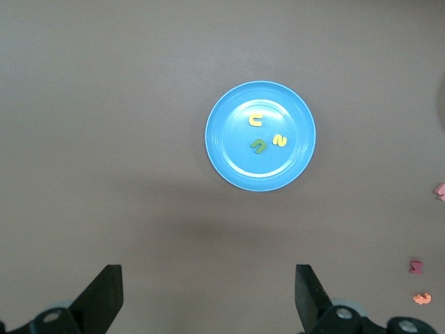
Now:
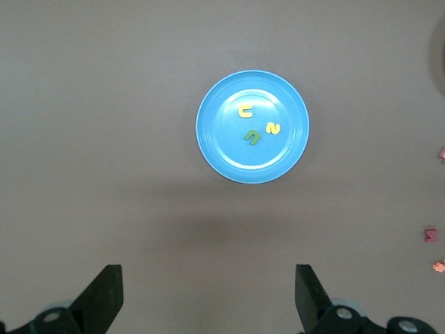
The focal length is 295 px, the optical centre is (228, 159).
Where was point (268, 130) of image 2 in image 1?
[275, 142]
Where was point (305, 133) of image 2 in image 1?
[310, 150]
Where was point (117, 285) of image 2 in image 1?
on the gripper
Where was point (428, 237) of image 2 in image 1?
[413, 269]
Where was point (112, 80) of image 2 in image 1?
[131, 70]
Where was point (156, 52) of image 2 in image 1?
[178, 50]
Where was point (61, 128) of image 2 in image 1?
[73, 108]
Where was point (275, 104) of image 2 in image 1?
[285, 117]
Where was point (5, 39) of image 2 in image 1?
[33, 14]
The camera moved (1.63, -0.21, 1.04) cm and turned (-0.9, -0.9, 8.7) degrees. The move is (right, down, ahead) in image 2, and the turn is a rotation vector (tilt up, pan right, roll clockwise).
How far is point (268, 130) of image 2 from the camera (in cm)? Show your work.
Match in image 1: (275, 142)
Lens distortion: small
With the camera's turn undone = (275, 142) rotated by (0.9, 0.9, -8.7) degrees = (276, 130)
Shift in x = 276 - 268 = 8 px, too small to triangulate
Estimated depth ≈ 53.0 cm
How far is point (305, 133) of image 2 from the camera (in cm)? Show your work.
Match in image 1: (310, 150)
Lens distortion: small
With the camera's turn undone = (310, 150) rotated by (0.9, 0.9, -8.7) degrees = (312, 133)
Shift in x = 312 - 305 = 7 px, too small to triangulate
Estimated depth ≈ 51.4 cm
